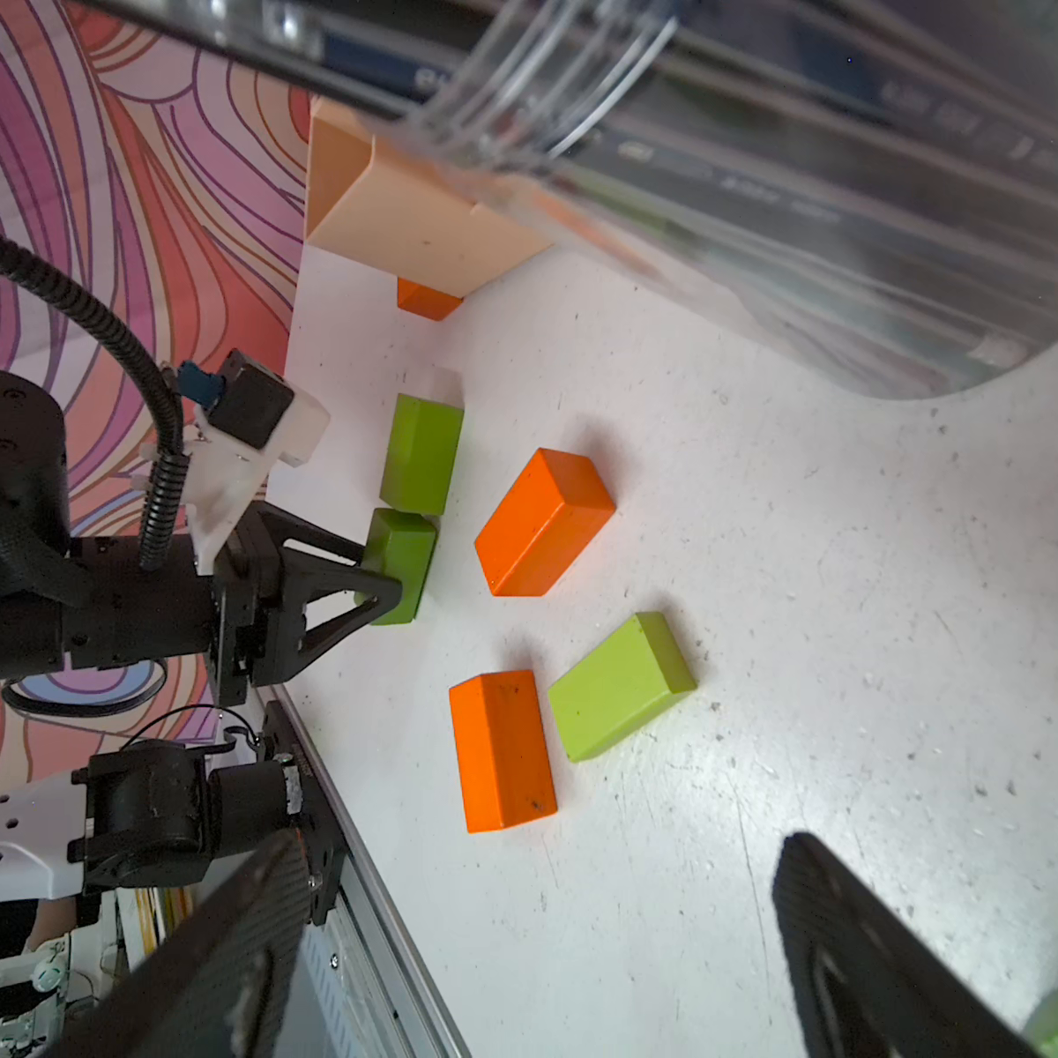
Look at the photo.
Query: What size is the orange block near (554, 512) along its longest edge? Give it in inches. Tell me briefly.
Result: Around 2.6 inches, longest side.
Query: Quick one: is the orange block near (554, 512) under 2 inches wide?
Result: Yes.
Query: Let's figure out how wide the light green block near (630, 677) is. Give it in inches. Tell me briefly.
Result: Around 1.2 inches across.
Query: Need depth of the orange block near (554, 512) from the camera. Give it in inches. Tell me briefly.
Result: Roughly 9.2 inches.
